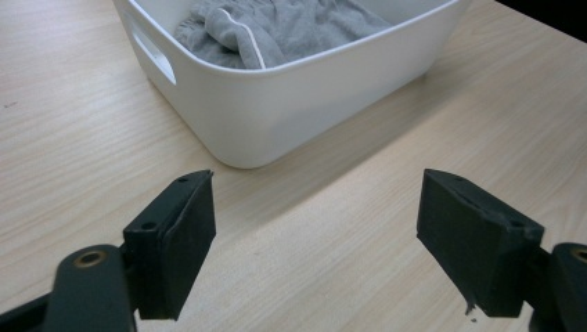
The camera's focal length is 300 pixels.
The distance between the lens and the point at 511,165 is 26.0cm.
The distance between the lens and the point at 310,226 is 20.7cm.
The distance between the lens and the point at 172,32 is 29.8cm.
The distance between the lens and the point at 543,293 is 6.2cm.
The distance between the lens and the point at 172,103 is 24.4cm.
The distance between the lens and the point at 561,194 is 24.7cm.
